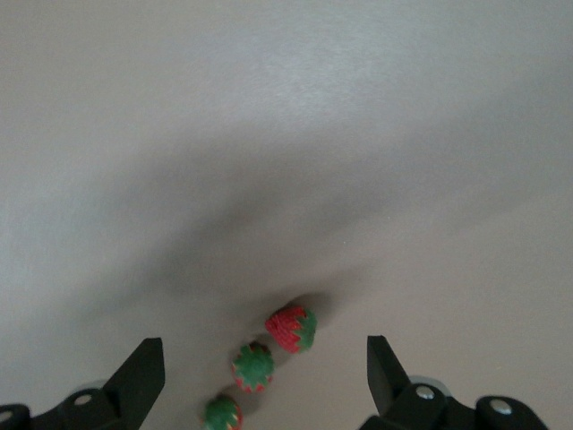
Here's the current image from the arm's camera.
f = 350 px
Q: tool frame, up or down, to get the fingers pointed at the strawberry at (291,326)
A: down
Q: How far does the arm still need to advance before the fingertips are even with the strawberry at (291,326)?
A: 0.066 meters
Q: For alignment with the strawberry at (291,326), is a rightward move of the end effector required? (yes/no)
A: yes
